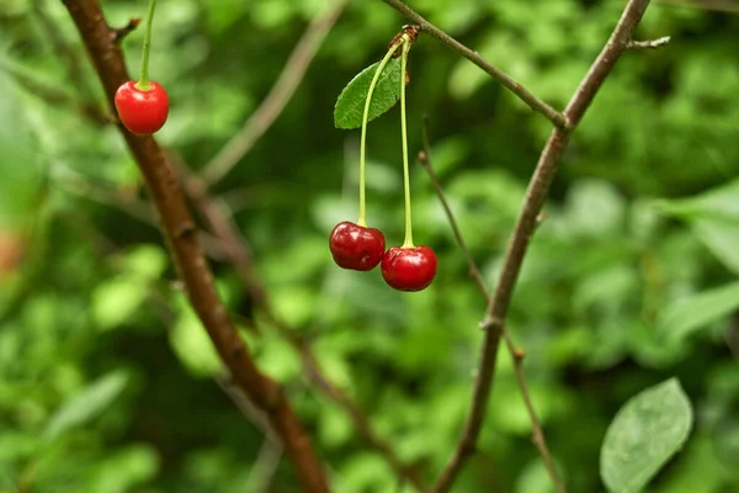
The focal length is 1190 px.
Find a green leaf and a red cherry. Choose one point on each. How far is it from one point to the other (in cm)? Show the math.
Green leaf: pixel (88, 403), depth ≈ 56.2 cm
Red cherry: pixel (356, 245), depth ≈ 37.0 cm
Difference across the image ≈ 14.9 cm
Depth difference = 56.2 − 37.0 = 19.2 cm
Total distance = √(difference across the image² + depth difference²) = √(14.9² + 19.2²) = 24.3 cm
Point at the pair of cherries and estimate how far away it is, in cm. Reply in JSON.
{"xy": [375, 253], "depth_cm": 37.3}
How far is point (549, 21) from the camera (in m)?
0.83
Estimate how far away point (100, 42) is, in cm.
40.5
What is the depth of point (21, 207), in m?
0.29
